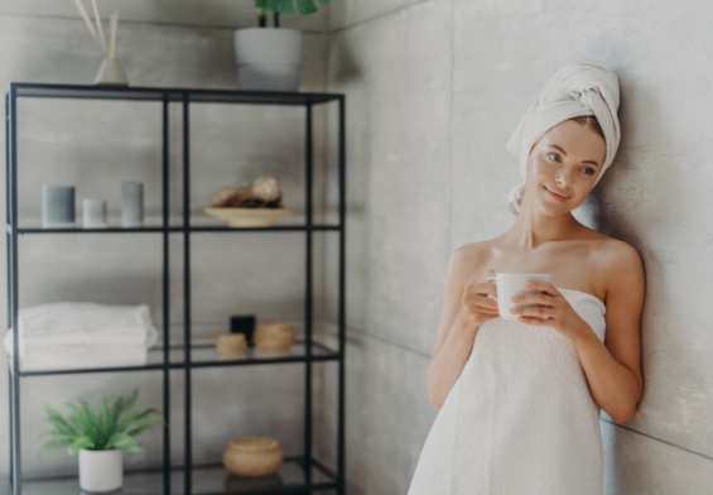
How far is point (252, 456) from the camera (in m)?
3.283
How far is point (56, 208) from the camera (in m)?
2.996
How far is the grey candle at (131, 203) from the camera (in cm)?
308.2
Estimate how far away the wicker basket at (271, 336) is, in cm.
331.2
